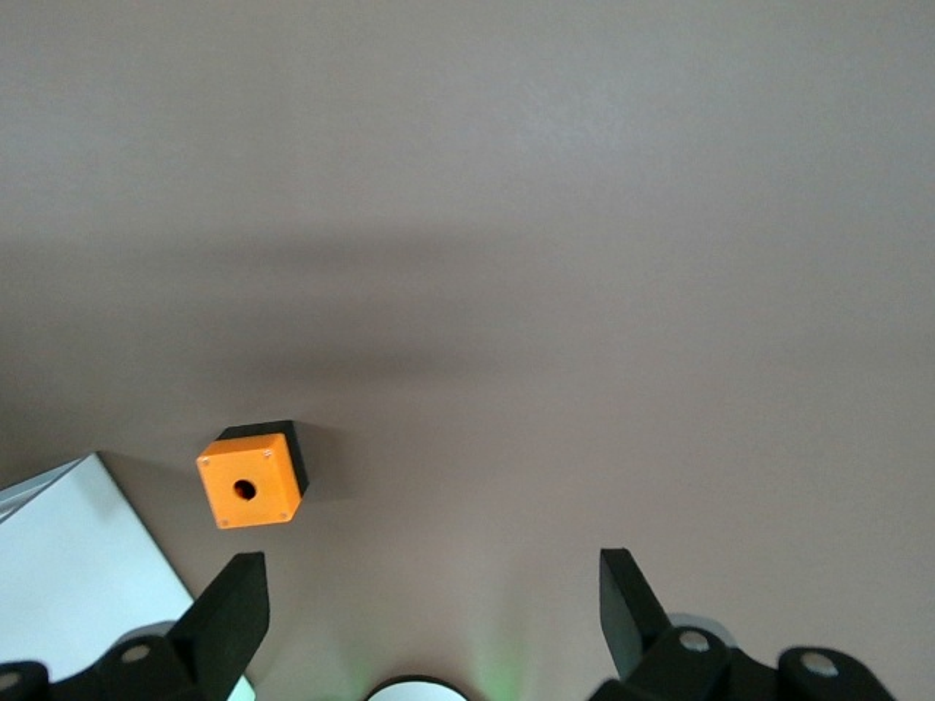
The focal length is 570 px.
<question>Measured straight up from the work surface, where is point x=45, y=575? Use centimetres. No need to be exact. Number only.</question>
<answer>13</answer>
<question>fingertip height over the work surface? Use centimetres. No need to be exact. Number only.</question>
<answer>38</answer>
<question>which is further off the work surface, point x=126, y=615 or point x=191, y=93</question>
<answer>point x=126, y=615</answer>
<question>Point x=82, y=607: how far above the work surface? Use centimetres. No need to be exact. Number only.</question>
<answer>12</answer>
